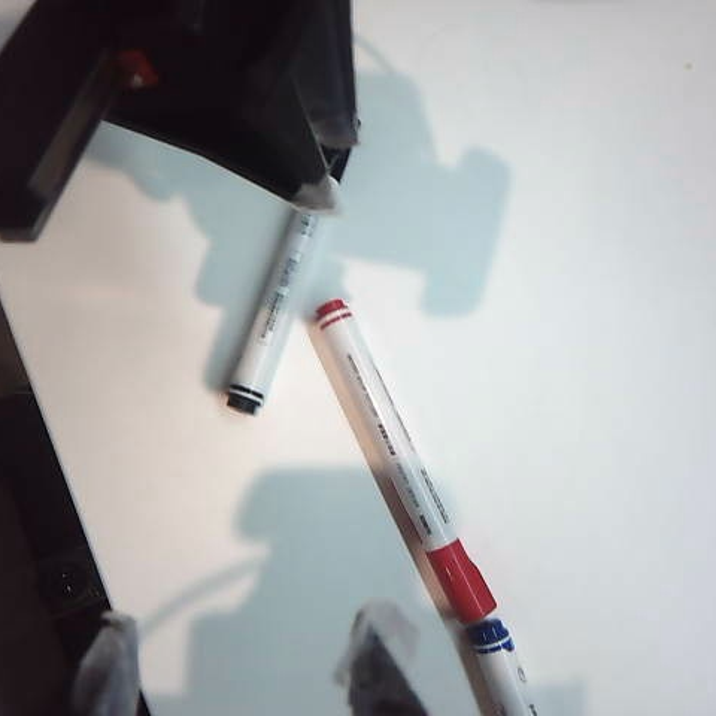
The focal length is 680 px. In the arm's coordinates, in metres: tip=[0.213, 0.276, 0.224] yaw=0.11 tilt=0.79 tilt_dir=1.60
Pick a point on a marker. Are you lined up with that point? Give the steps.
Marker: at (363, 394)
Spot straight below the gripper: (257, 552)
Gap right in the image ~ 0.042 m
Gap up in the image ~ 0.066 m
Image right, in the arm's axes = (cos(yaw), sin(yaw)) = (cos(0.11), sin(0.11)) = (0.994, 0.110)
Image up, in the arm's axes = (-sin(yaw), cos(yaw)) = (-0.110, 0.994)
Move = gap right * image right + gap up * image up = 0.042 * (0.994, 0.110) + 0.066 * (-0.110, 0.994) = (0.034, 0.070) m
New position = tip + move = (0.213, 0.276) + (0.034, 0.070) = (0.247, 0.346) m
Length of the move = sqrt(0.034**2 + 0.070**2) = 0.078 m
Lined up (within 0.02 m)? 0.078 >= 0.02, so no
